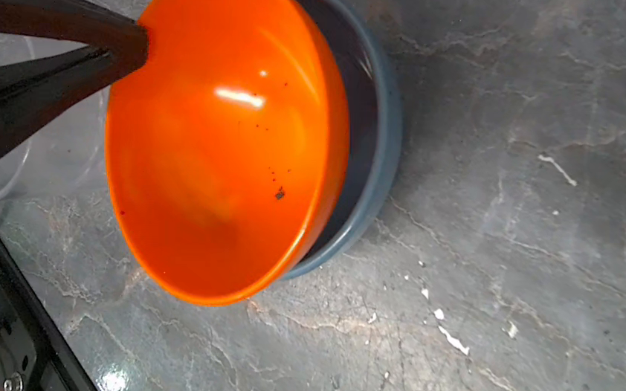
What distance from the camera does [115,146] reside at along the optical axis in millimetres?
212

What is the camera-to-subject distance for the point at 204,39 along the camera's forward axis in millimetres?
203

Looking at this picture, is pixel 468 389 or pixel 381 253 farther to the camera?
pixel 381 253

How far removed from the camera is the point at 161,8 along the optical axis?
19.2cm

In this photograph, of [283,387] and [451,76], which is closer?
[451,76]

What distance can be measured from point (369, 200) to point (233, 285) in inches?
2.22

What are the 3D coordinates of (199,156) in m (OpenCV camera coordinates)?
(-0.051, -0.017, 0.224)

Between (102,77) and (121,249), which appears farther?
(121,249)

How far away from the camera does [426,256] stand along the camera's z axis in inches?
8.28

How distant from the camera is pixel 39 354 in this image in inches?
14.12

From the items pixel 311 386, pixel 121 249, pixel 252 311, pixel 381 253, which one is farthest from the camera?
pixel 121 249

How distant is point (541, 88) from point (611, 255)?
59 millimetres

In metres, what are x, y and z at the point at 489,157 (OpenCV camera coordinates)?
(0.069, -0.015, 0.195)

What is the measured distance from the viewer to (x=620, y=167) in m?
0.171

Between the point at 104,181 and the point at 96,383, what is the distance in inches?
4.80

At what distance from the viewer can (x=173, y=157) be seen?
0.726 ft

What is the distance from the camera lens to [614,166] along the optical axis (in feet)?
0.564

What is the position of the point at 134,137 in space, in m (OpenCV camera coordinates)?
(-0.078, -0.024, 0.215)

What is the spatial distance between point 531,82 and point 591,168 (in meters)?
0.036

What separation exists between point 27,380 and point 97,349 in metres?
0.068

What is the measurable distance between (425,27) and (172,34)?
10.7cm

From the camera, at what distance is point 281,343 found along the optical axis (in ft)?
0.828

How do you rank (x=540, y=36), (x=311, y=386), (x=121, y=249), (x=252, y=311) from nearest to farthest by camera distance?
(x=540, y=36) < (x=311, y=386) < (x=252, y=311) < (x=121, y=249)
